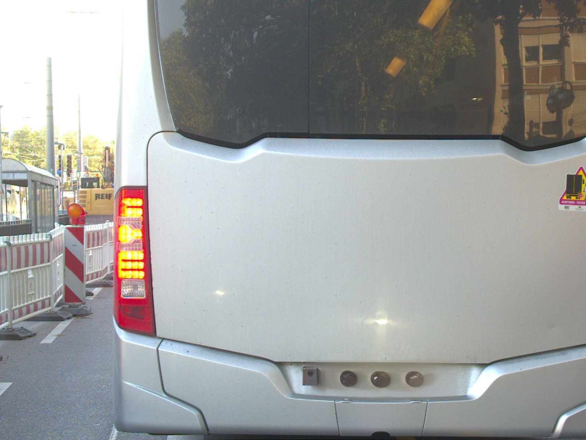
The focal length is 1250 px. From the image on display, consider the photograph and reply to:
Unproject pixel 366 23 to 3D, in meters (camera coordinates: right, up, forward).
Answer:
(0.33, 0.88, 5.69)

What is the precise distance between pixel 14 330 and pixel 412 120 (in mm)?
8994

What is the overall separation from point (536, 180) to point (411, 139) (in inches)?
23.4

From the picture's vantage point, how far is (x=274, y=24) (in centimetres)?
572

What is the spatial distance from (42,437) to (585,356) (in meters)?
3.84

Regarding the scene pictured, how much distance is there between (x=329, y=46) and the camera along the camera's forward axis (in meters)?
5.65

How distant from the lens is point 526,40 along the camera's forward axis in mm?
5712

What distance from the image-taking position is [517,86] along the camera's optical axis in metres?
5.64

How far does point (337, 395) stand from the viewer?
5722mm

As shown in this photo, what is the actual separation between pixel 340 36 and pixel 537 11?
0.89 meters

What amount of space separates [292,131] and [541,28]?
1215 mm

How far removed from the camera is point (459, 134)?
568 cm

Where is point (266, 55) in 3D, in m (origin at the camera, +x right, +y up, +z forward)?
(-0.12, 0.74, 5.68)

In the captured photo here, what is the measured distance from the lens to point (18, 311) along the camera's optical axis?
1387 centimetres

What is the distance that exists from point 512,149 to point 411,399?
1.22m

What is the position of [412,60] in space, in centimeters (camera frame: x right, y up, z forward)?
(54, 72, 571)

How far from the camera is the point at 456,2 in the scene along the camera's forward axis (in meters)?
5.71

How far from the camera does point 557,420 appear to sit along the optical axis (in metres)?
5.73
